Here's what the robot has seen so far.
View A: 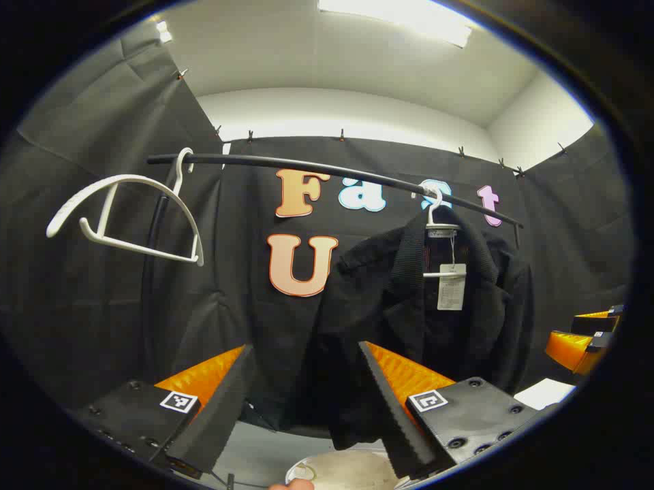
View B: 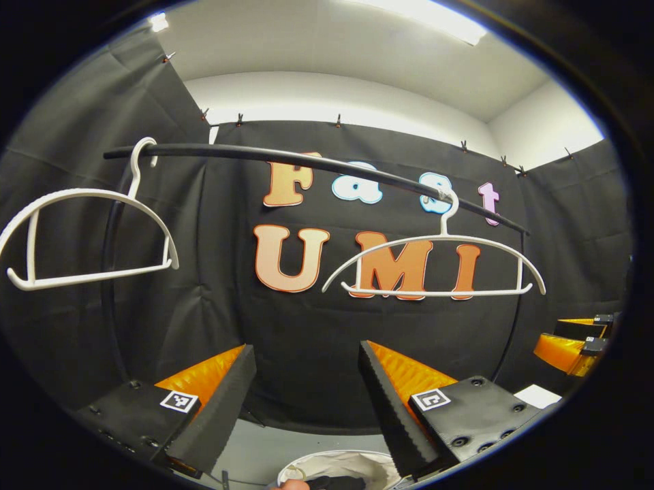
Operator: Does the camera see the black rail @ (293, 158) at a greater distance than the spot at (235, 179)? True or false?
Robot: False
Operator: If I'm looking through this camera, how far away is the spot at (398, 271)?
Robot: About 87.3 cm
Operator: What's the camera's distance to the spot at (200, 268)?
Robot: About 91.4 cm
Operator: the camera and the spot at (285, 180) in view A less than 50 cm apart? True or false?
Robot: False
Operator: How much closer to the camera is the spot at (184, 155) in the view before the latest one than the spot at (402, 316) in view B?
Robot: 62.1 cm
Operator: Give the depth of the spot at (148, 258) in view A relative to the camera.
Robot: About 22.5 cm
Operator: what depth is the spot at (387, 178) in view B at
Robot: About 29.1 cm
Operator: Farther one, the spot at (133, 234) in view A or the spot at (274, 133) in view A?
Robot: The spot at (274, 133) in view A
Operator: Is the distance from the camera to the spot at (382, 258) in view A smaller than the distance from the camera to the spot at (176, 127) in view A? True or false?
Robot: True
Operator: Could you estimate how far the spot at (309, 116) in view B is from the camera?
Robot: About 111.1 cm
